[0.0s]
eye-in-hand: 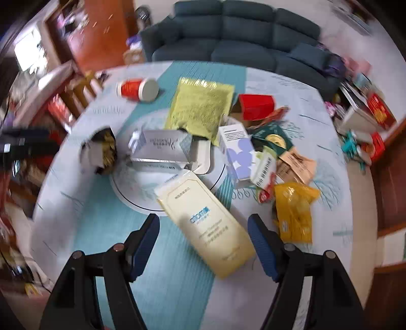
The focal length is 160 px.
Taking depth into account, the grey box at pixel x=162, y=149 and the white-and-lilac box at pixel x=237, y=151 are 0.10 metres apart.
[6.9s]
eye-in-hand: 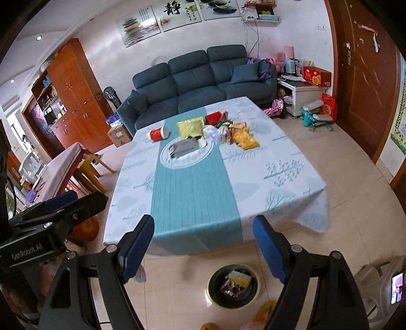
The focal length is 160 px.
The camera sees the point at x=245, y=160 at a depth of 0.44 metres.
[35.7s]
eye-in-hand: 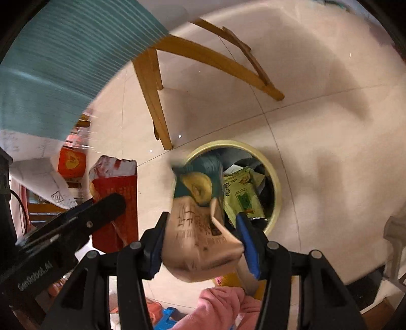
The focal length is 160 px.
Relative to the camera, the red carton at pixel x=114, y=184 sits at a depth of 0.11 metres.
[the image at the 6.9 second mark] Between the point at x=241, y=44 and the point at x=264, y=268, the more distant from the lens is the point at x=241, y=44.
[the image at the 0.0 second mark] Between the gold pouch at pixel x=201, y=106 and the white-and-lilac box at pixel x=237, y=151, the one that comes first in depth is the white-and-lilac box.
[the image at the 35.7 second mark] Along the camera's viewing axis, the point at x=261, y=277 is 0.06 metres out.
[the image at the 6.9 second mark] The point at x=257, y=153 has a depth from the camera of 0.44 metres.
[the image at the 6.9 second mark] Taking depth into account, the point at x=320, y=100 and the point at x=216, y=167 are 1.88 metres apart.
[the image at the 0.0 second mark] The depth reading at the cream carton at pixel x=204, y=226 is 0.15 metres.
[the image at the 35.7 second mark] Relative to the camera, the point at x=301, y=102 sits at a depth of 0.44 metres.
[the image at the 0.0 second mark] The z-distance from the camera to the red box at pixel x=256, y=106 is 0.22 metres.
